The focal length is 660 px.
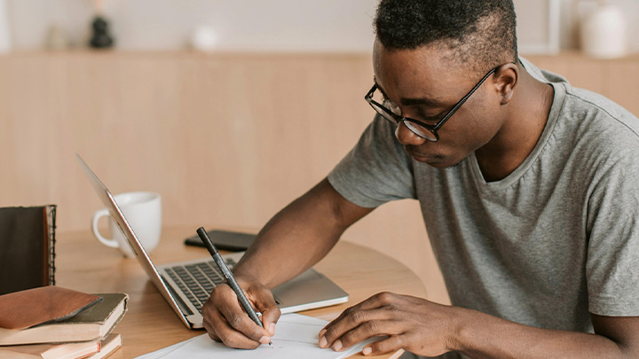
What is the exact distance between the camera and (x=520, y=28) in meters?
2.47

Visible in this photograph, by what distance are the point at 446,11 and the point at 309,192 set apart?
21.0 inches

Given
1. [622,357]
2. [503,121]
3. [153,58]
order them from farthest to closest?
[153,58]
[503,121]
[622,357]

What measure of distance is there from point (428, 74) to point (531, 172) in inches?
11.6

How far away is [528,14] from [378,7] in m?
1.57

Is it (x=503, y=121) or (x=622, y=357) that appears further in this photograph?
(x=503, y=121)

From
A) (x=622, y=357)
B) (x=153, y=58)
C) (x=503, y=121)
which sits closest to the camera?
(x=622, y=357)

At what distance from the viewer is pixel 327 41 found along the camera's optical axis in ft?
8.86

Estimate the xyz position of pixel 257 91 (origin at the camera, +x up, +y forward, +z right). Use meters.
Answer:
(0.34, 2.55, -0.24)

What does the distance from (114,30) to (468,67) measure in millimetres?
2089

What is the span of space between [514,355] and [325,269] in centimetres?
47

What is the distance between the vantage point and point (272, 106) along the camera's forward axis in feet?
8.40

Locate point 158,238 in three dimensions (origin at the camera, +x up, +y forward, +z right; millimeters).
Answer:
(-129, 1442, -350)

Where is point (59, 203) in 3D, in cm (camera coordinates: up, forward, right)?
(-9, 259, -101)

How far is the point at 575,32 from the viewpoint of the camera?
8.31ft

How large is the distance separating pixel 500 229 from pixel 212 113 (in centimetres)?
157

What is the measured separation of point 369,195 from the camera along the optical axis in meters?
1.36

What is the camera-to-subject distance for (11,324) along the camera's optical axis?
0.89 m

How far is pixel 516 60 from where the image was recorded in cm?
109

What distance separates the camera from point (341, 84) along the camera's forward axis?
2537mm

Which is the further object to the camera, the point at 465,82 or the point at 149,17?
the point at 149,17

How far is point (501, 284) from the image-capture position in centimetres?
129

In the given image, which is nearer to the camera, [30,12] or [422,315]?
[422,315]
